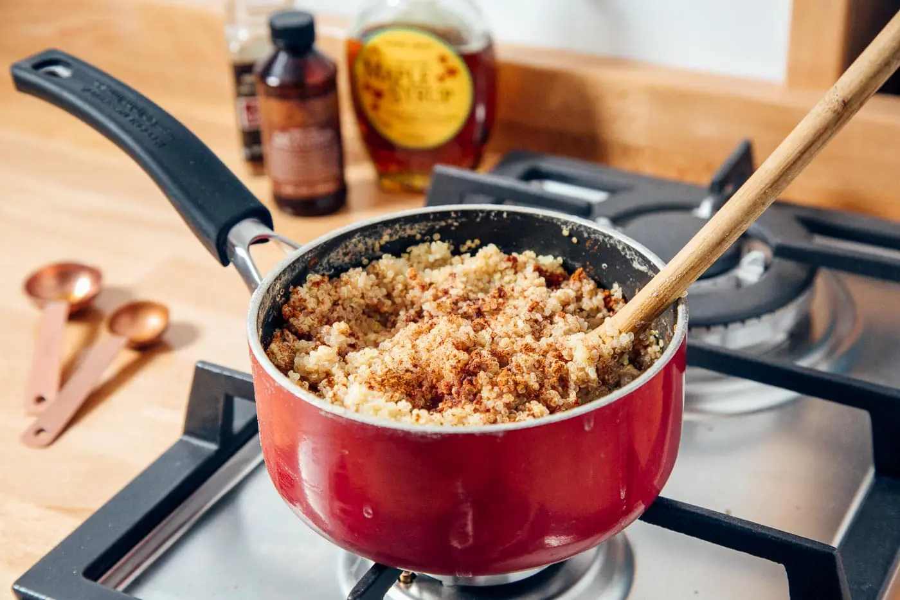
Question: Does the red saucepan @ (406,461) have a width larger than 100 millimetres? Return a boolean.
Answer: true

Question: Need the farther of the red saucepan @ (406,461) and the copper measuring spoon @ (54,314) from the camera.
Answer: the copper measuring spoon

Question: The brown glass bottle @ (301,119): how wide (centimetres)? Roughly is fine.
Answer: 4 centimetres

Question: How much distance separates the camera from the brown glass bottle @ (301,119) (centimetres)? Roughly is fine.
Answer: 82 centimetres

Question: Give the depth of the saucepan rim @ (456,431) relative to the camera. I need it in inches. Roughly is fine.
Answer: 20 inches

